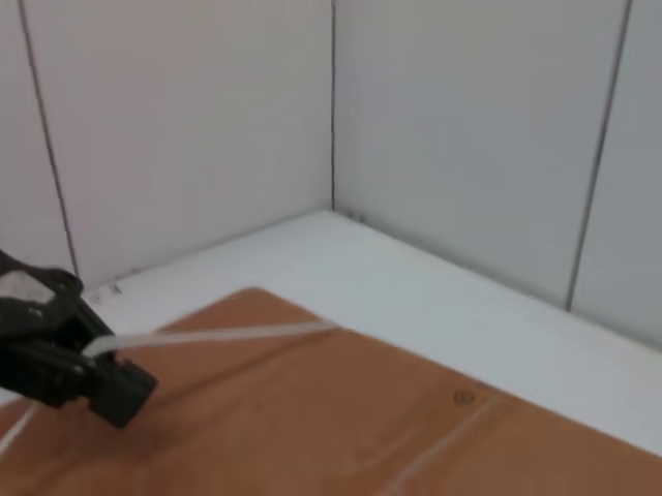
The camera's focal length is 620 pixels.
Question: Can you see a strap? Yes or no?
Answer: yes

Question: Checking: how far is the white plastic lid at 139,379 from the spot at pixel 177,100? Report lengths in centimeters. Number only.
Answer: not in this picture

